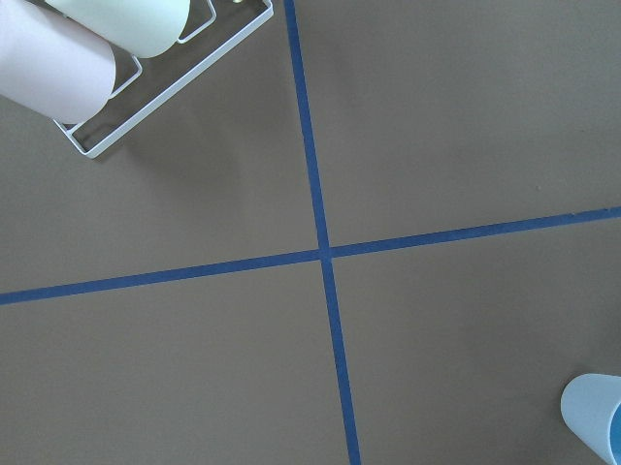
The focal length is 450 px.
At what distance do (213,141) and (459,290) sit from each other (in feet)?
0.876

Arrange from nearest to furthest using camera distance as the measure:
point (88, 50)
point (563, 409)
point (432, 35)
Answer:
point (88, 50)
point (563, 409)
point (432, 35)

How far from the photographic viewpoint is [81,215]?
1.383 feet

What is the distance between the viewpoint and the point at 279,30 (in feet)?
1.425

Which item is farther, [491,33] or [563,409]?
[491,33]

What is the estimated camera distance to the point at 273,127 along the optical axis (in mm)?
427

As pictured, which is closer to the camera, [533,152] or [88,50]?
[88,50]

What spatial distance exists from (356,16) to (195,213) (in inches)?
9.62

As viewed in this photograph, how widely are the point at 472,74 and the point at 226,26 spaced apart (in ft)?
0.784

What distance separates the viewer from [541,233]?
0.418m

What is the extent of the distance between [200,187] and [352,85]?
0.570 feet

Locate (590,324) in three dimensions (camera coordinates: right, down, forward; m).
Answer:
(0.256, 0.081, 0.411)

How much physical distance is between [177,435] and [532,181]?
40.1cm

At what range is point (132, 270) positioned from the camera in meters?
0.417

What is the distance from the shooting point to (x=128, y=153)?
426mm

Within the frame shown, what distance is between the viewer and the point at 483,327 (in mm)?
412

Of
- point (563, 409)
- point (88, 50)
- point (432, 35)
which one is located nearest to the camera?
point (88, 50)

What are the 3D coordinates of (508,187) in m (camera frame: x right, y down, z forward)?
(0.185, -0.045, 0.421)

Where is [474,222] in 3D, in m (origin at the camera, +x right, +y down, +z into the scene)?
(0.152, -0.012, 0.419)

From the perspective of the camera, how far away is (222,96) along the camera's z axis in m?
0.430

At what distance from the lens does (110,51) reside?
0.339 meters

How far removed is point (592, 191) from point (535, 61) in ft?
0.443
